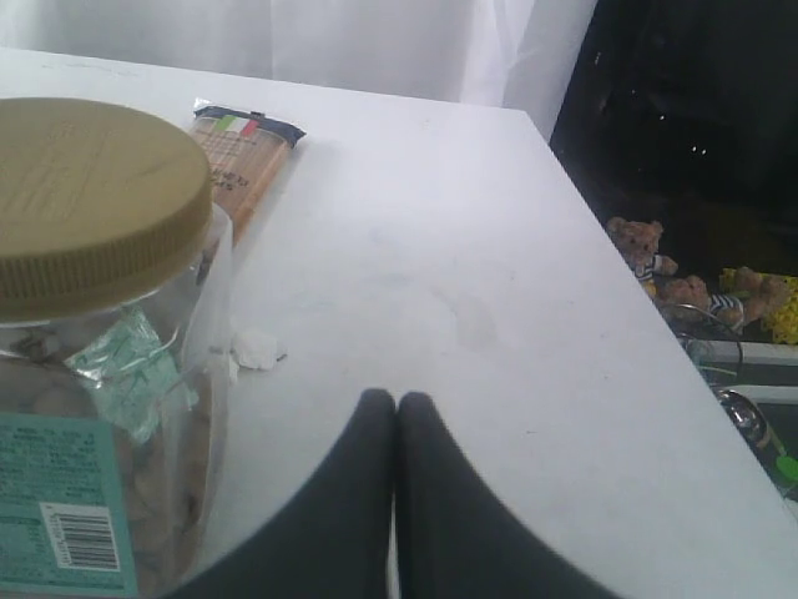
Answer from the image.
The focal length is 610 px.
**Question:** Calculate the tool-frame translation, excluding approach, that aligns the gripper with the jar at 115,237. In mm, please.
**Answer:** It's 68 millimetres to the left and 27 millimetres up.

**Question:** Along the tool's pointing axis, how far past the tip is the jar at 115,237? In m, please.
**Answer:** Approximately 0.044 metres.

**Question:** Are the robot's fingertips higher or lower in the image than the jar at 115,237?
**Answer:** In the image, the robot's fingertips appear lower than the jar at 115,237.

